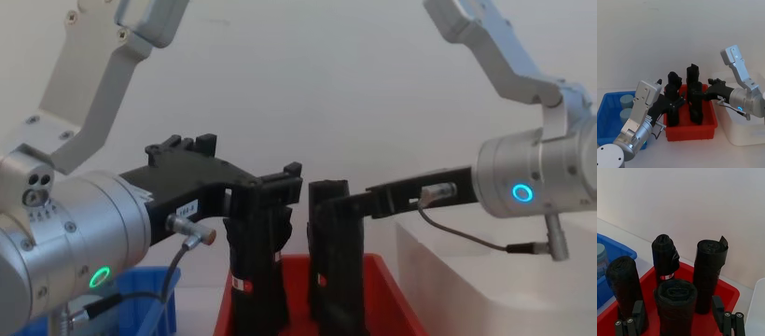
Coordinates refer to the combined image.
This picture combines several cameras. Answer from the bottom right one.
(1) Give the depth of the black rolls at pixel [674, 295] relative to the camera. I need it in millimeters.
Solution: 194 millimeters.
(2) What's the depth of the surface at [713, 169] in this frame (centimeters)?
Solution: 31 centimeters.
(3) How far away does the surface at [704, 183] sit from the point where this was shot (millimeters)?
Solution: 336 millimeters.
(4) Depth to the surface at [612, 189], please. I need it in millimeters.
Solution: 499 millimeters.
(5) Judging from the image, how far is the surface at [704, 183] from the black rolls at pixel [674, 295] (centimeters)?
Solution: 24 centimeters.
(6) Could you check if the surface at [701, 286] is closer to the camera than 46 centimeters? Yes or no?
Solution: Yes.
